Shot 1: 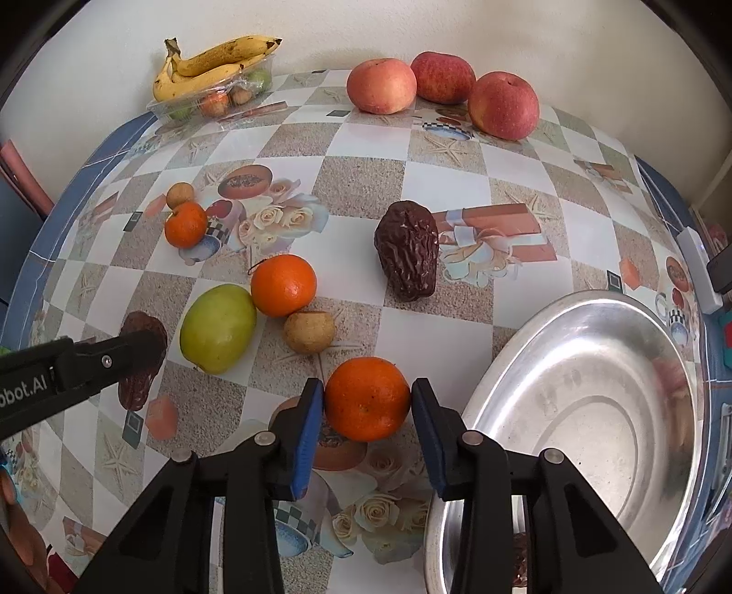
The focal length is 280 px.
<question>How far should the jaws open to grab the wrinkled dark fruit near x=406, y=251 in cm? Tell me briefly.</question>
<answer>Around 3.4 centimeters, I'd say.</answer>
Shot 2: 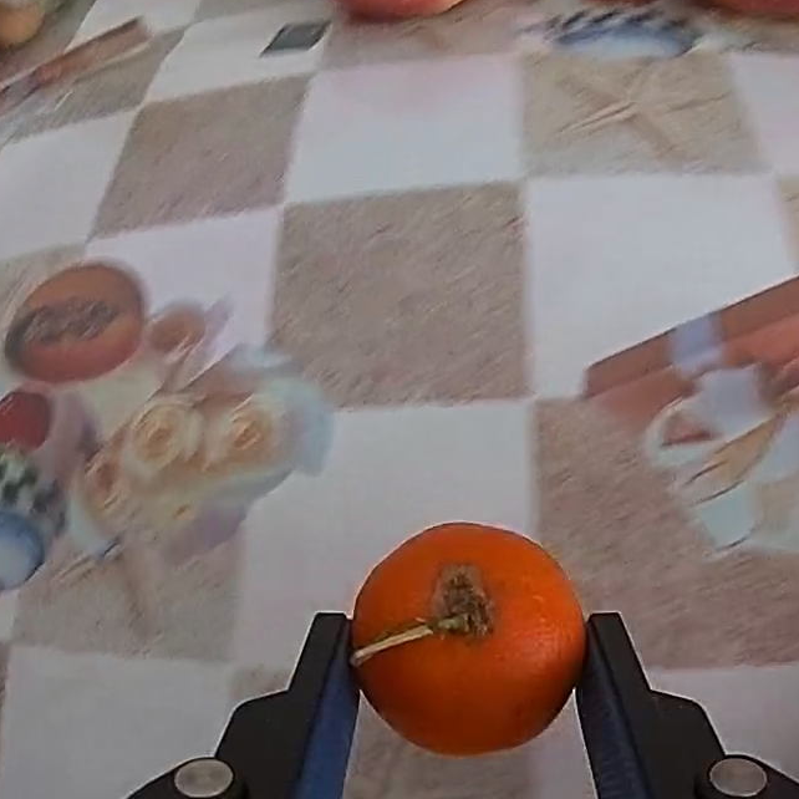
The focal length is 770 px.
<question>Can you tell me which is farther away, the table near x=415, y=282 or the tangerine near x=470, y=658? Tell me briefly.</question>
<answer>Probably the table.</answer>
